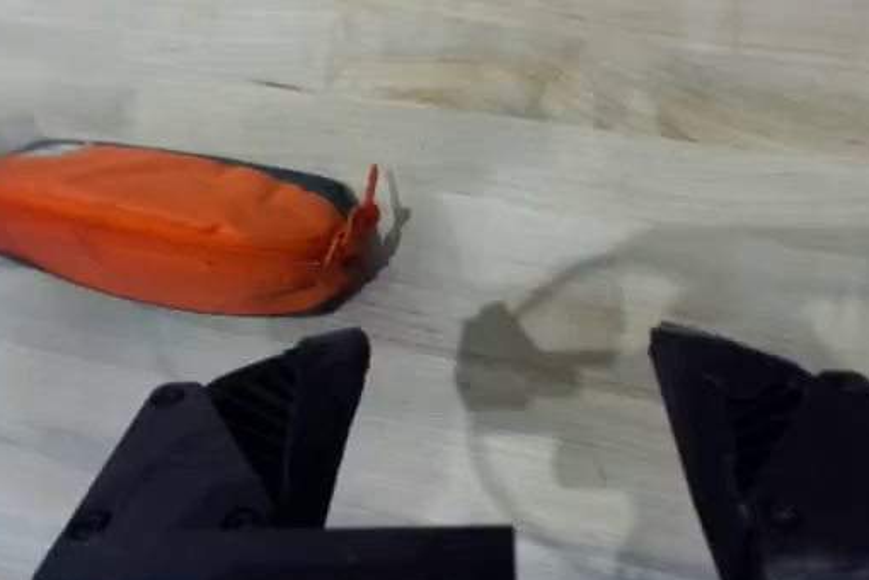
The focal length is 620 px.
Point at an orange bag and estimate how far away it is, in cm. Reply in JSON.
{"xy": [184, 231], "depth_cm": 26.7}
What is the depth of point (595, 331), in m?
0.331
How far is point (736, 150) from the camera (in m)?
0.317
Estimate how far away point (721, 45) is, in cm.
31.7
